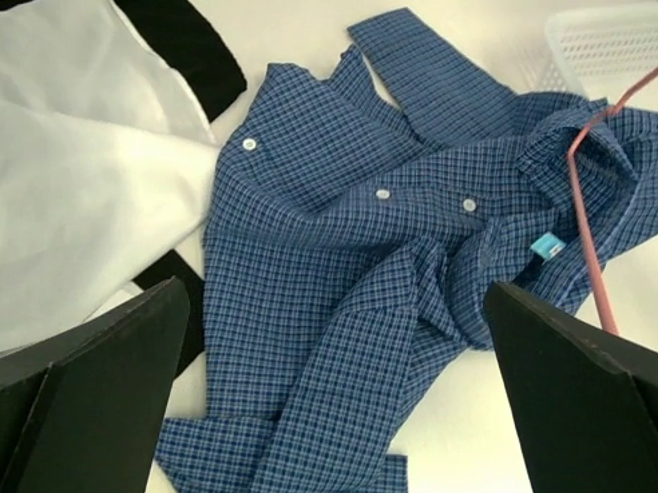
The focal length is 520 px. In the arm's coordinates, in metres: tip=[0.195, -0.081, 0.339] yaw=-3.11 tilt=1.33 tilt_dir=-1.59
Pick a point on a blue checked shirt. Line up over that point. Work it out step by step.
Blue checked shirt: pixel (365, 223)
Going straight down, the gripper lands at: (271, 418)
Error right in the picture ≈ 0.070 m
Error up in the picture ≈ 0.164 m
Picture right, in the arm's axes = (cos(yaw), sin(yaw)) = (cos(-3.11), sin(-3.11)) = (-1.000, -0.032)
Picture up, in the arm's axes = (-sin(yaw), cos(yaw)) = (0.032, -1.000)
Move = error right × picture right + error up × picture up = 0.070 × (-1.000, -0.032) + 0.164 × (0.032, -1.000) = (-0.065, -0.166) m
Target = tip + move = (0.195, -0.081) + (-0.065, -0.166) = (0.130, -0.247) m
Length of the move = √((-0.065)² + (-0.166)²) = 0.178 m
Lined up before the move (within 0.02 m)? 0.178 ≥ 0.02, so no
